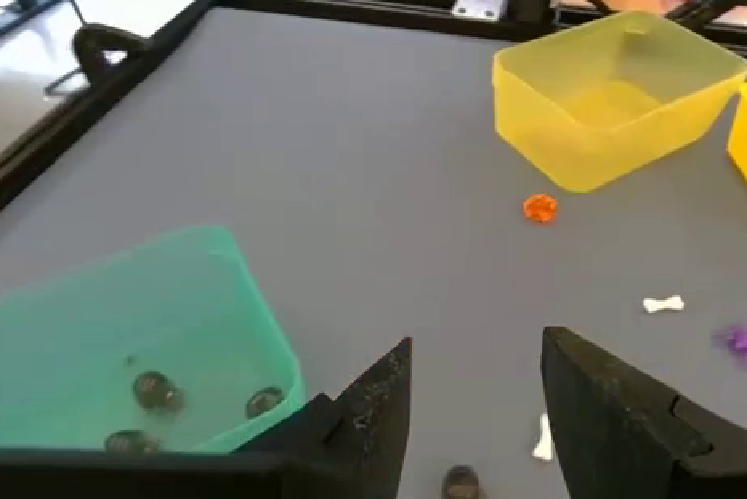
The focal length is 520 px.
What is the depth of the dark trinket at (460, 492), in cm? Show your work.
Physical span ≈ 1.9 cm
Edges: (443, 492), (483, 492)
Span in the image = 483 - 443 = 40 px
Distance = focal length * physical span / span in the image = 520 * 1.9 / 40 = 24.7 cm
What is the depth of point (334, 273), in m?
0.35
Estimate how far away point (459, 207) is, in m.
0.40
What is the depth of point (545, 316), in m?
0.33
